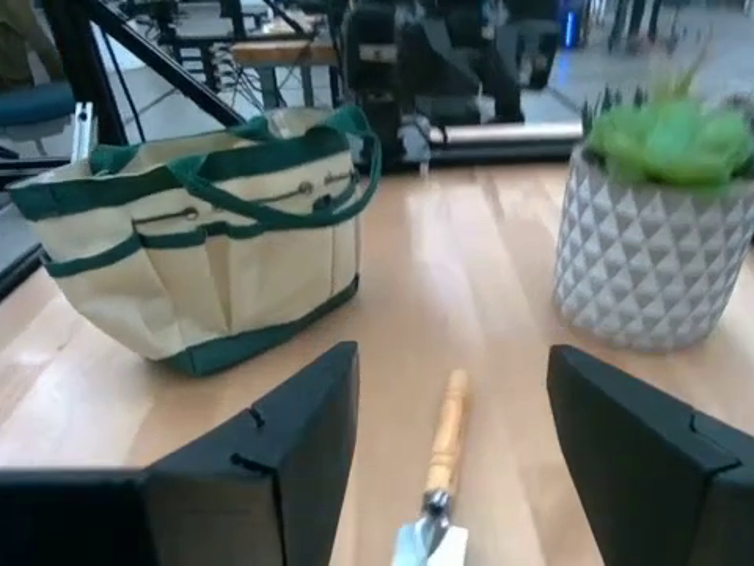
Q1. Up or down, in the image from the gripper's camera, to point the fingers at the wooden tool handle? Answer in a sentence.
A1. Seen from the hand camera, aiming at the wooden tool handle calls for a shift down.

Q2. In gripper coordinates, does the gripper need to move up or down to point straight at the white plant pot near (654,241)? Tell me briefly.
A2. Move the gripper down.

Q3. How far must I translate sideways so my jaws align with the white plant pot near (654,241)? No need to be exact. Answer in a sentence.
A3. I need to move sideways to line up with the white plant pot, and the move is 14 centimetres to the right.

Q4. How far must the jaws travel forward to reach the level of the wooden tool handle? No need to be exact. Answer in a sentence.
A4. The forward offset of the wooden tool handle from the gripper's fingertips along the approach axis is 15 centimetres.

